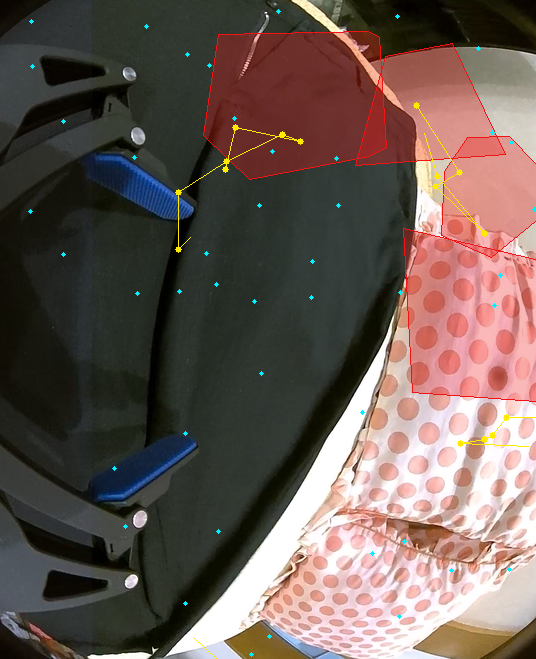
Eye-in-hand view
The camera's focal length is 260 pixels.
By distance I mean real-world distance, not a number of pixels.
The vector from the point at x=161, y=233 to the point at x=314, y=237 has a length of 0.089 metres.
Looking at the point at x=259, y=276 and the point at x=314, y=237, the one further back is the point at x=314, y=237.
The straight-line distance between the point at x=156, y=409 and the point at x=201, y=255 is 0.078 metres.
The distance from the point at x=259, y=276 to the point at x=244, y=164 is 0.060 metres.
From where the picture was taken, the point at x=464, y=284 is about 0.252 metres away.
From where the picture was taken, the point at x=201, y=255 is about 0.111 metres away.
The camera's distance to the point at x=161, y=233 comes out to 0.108 metres.
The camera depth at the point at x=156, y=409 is 0.118 metres.
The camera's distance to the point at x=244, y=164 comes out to 0.112 metres.
